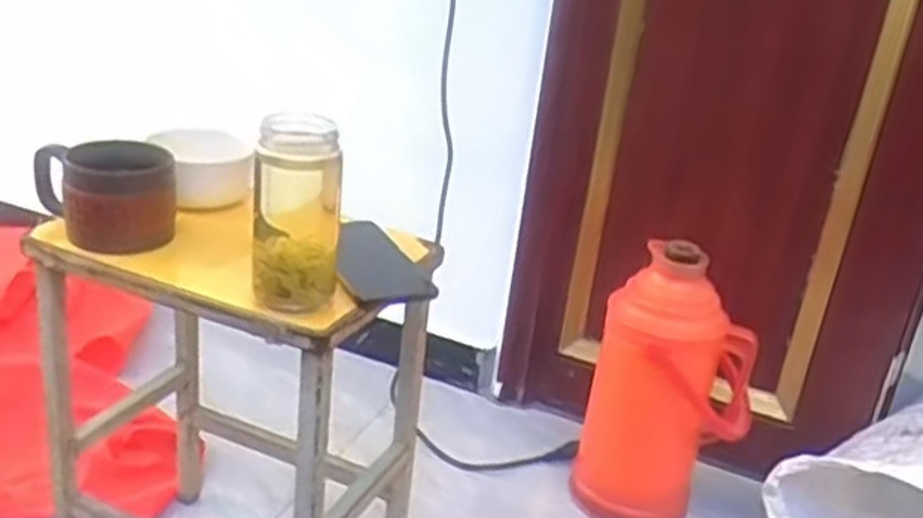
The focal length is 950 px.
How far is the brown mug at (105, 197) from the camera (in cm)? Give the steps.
Edges: (37, 196), (176, 196)
Actual size: about 12.5 cm
Size in pixels = 176 - 37 = 139 px
Distance = focal length * actual size / size in pixels = 950 * 12.5 / 139 = 85.4 cm
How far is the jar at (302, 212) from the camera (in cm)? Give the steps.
Edges: (300, 111), (294, 312)
Actual size: about 15.9 cm
Size in pixels = sqrt((300 - 294)^2 + (312 - 111)^2) = 201 px
Distance = focal length * actual size / size in pixels = 950 * 15.9 / 201 = 75.1 cm
